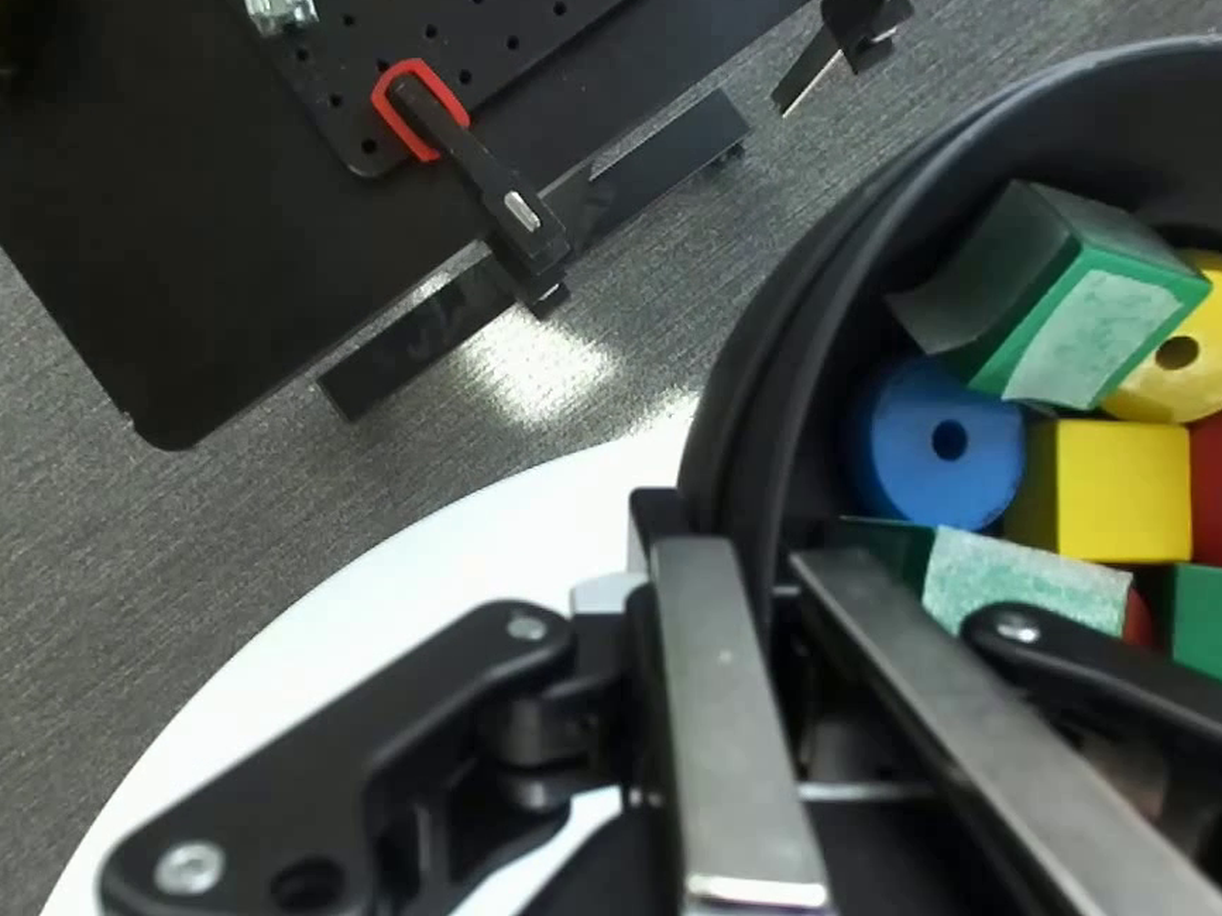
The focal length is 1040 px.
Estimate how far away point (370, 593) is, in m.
0.571
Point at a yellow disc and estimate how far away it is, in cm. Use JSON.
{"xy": [1207, 363], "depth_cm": 18.1}
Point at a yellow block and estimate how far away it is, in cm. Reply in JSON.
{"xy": [1101, 508], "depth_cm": 17.7}
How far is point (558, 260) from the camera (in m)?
0.448
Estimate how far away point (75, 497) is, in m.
1.326
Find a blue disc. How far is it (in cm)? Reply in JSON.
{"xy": [932, 431], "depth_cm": 18.3}
